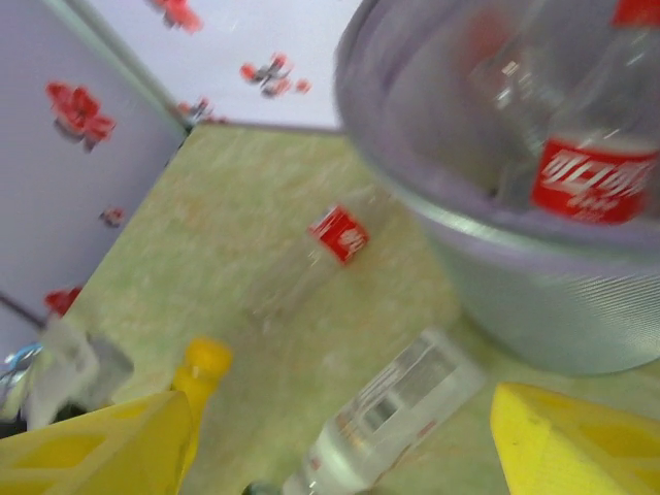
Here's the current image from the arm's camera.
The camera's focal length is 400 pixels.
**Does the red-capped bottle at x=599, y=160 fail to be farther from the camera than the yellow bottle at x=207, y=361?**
Yes

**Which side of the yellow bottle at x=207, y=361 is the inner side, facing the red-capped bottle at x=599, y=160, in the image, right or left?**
Right

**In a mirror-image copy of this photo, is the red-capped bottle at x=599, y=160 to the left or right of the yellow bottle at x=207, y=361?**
Left

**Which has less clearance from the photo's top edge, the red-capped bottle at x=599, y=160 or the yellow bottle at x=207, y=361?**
The red-capped bottle

